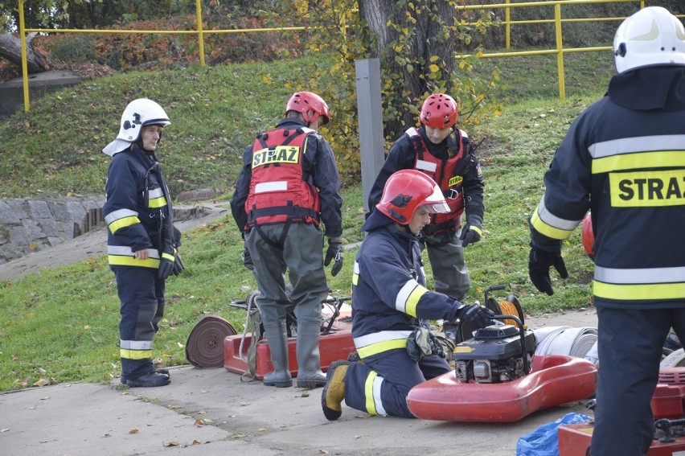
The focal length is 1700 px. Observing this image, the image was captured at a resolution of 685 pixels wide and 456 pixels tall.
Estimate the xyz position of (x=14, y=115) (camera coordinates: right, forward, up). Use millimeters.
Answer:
(-6705, 34710, 2298)

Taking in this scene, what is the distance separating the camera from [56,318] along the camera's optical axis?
64.4ft

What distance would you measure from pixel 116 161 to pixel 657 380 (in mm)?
7925

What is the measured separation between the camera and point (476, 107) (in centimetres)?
2415

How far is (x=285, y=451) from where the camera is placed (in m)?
9.52

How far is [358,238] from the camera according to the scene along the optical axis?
21.7 meters

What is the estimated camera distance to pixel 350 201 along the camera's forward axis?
2432cm

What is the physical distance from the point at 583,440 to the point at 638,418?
0.75m

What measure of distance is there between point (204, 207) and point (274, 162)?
15.1 metres

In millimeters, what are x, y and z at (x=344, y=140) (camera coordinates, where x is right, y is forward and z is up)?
(29, 24351, 1255)

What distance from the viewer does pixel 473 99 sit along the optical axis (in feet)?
79.2

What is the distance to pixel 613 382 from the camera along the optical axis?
6450mm

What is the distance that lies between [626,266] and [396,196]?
3835mm

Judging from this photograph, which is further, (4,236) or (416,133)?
(4,236)

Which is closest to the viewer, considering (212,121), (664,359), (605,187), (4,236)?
(605,187)

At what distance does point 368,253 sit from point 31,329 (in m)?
9.55

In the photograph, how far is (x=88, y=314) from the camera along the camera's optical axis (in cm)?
1966

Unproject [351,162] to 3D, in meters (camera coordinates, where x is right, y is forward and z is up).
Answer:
(0.13, 24.52, 0.95)

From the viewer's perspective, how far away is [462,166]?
13.9m

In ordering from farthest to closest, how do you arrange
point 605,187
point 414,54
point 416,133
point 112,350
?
point 414,54 → point 112,350 → point 416,133 → point 605,187

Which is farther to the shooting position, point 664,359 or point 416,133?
point 416,133

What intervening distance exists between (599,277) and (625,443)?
74 centimetres

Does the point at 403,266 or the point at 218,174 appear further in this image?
the point at 218,174
